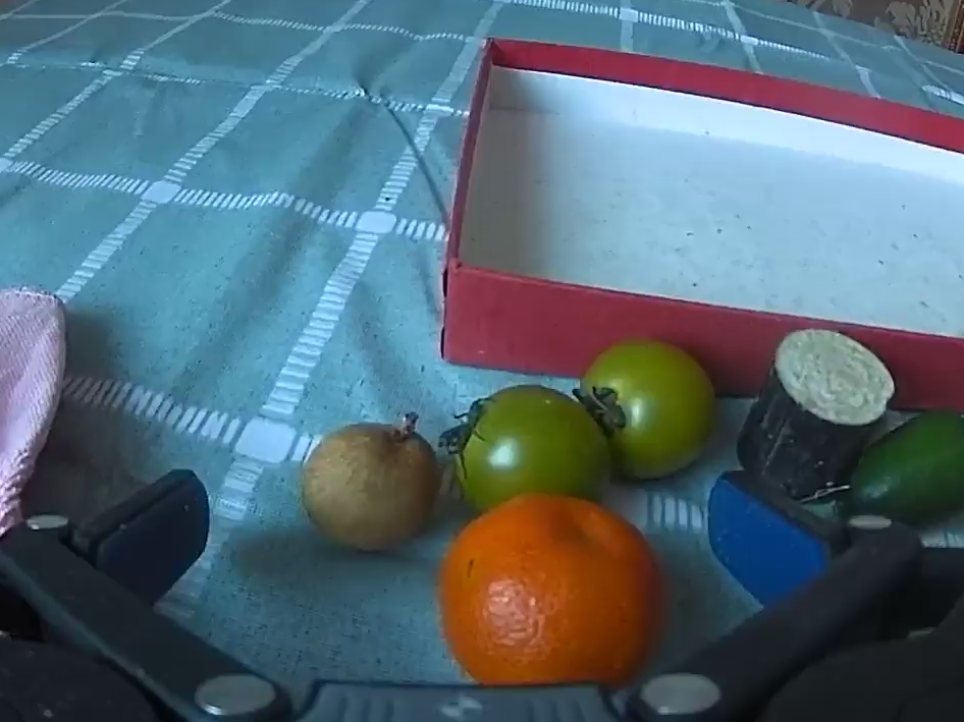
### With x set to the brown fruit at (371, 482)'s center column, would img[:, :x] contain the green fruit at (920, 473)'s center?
no

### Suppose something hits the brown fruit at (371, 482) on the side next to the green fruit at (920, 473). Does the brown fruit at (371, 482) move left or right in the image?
left

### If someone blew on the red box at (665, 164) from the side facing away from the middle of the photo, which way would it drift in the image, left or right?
left

